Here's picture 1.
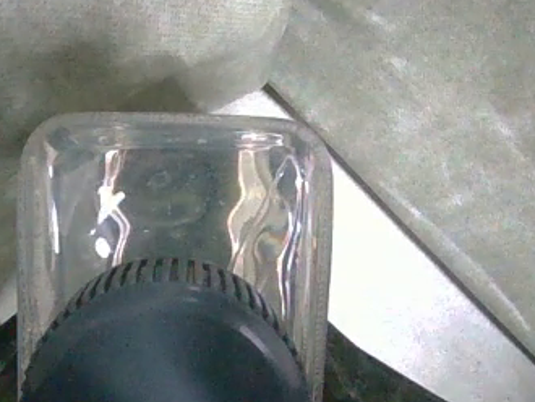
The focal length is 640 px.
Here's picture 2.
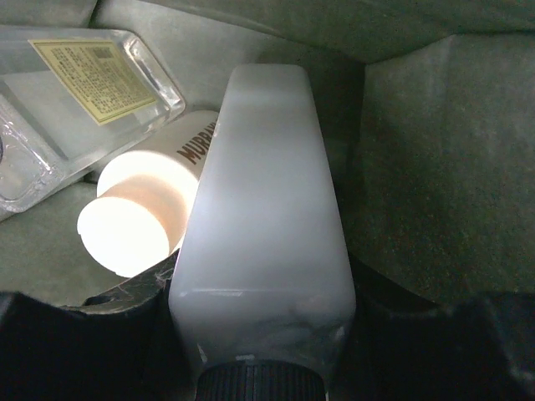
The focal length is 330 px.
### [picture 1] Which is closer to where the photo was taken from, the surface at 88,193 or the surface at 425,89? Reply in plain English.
The surface at 88,193 is closer.

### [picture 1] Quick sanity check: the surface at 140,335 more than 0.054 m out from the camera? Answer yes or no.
yes

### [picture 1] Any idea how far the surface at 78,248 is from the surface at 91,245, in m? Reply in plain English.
I'd say 0.002 m.

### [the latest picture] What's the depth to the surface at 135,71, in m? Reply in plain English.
Maybe 0.228 m.

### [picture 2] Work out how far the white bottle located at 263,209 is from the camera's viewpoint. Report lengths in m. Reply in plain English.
Looks like 0.092 m.

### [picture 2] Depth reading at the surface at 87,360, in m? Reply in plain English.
About 0.049 m from the camera.

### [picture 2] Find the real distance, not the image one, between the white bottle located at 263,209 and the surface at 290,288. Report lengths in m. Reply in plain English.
roughly 0.026 m

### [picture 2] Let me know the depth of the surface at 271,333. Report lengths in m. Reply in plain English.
It's roughly 0.073 m from the lens.

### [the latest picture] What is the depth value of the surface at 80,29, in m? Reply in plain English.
It's 0.201 m away.

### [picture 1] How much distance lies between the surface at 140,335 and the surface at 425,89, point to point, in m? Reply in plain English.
Roughly 0.125 m in a straight line.

